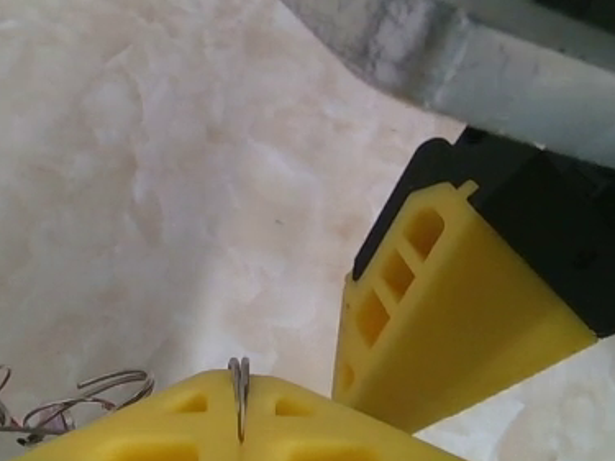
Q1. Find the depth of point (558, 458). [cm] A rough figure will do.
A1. Maybe 31 cm.

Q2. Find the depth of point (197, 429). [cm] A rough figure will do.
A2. Maybe 8 cm.

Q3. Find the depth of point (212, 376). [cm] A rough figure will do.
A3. Maybe 9 cm.

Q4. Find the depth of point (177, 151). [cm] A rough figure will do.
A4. Maybe 31 cm.

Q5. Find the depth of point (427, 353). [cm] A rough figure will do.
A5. Maybe 14 cm.

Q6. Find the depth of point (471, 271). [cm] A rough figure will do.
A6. Maybe 13 cm.

